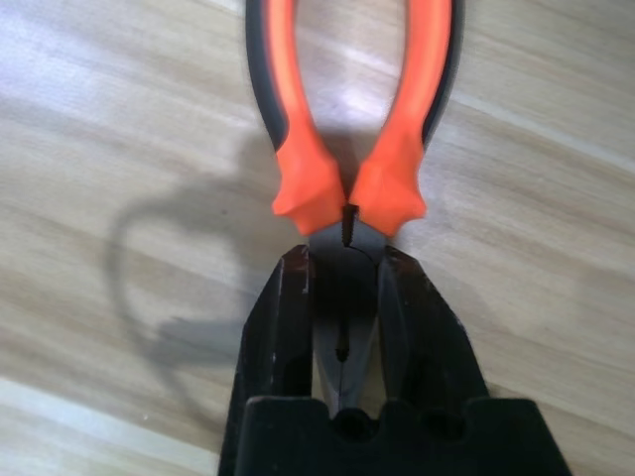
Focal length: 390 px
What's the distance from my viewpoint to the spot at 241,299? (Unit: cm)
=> It's 12.6 centimetres away.
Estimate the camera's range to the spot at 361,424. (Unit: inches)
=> Estimated at 2.5 inches.
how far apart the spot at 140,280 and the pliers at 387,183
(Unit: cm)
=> About 8.3 centimetres apart.
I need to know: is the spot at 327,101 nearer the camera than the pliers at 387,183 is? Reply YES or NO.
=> NO
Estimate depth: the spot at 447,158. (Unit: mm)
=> 122 millimetres, roughly.
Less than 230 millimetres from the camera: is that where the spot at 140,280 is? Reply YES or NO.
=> YES
